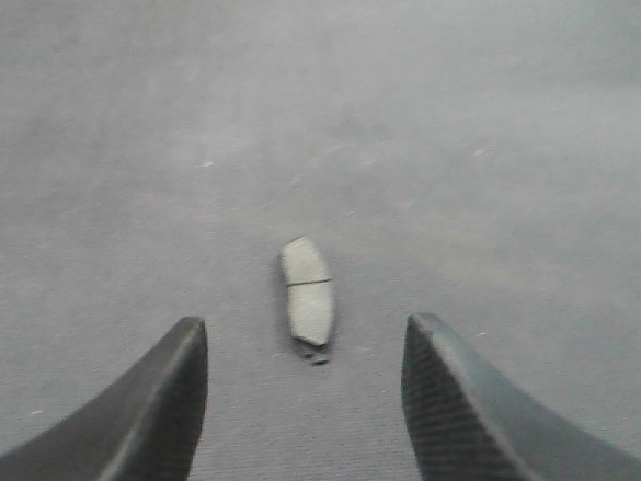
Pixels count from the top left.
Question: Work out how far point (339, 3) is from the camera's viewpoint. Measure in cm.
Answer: 79.9

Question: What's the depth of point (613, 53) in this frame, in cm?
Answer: 74.7

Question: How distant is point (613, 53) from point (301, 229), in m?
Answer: 0.555

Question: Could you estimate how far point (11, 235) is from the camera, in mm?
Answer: 448

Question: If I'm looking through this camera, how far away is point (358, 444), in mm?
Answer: 354

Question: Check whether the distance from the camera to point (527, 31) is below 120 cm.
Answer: Yes

